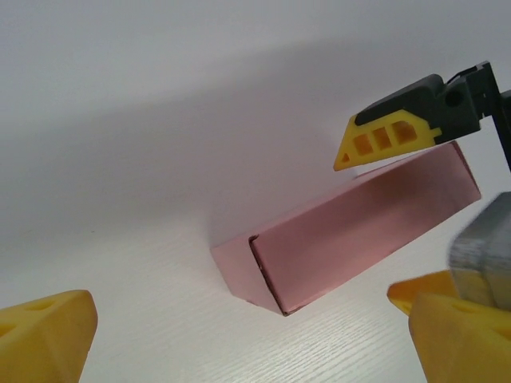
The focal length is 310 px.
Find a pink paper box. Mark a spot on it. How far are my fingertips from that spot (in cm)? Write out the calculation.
Where the fingertips would meet: pixel (259, 307), depth ≈ 9.3 cm
Pink paper box: pixel (293, 259), depth ≈ 15.3 cm
Forward = object depth − fingertip depth = 15.3 − 9.3 = 6.0 cm
Right of the fingertips ≈ 1.8 cm
Down from the fingertips ≈ -0.1 cm
Distance = √(forward² + right² + down²) = √(6.0² + 1.8² + (-0.1)²) = 6.3 cm
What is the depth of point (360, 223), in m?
0.17
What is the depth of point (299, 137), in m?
0.29
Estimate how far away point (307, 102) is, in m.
0.30
